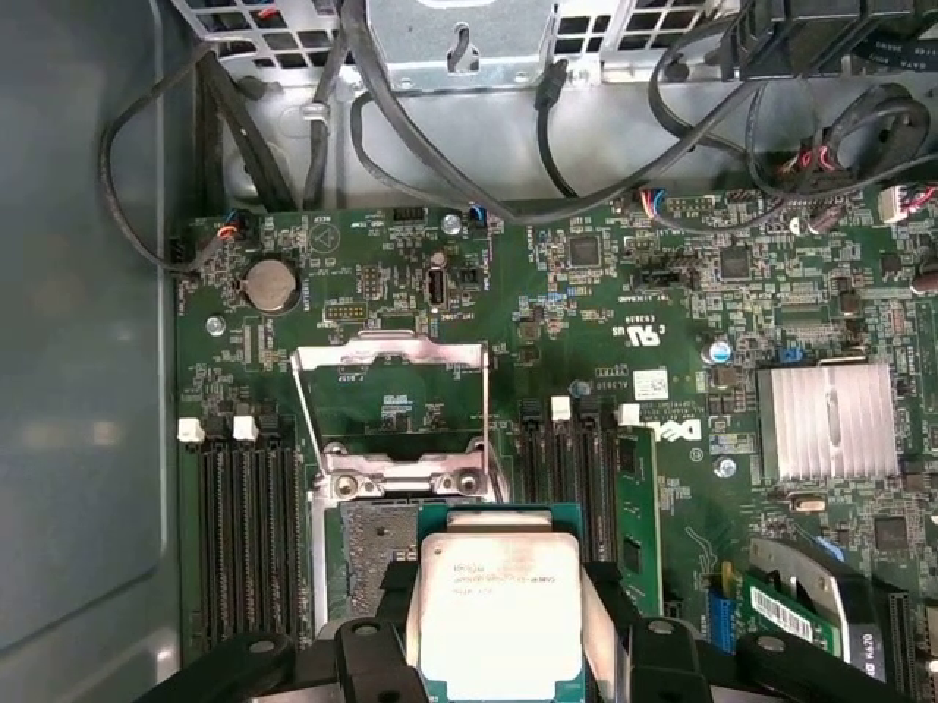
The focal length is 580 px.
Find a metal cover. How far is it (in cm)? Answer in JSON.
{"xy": [828, 421], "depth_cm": 21.2}
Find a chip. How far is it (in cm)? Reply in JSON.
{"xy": [584, 248], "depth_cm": 22.7}
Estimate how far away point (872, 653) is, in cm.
14.9
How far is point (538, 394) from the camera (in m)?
0.22
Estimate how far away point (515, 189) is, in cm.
24.1
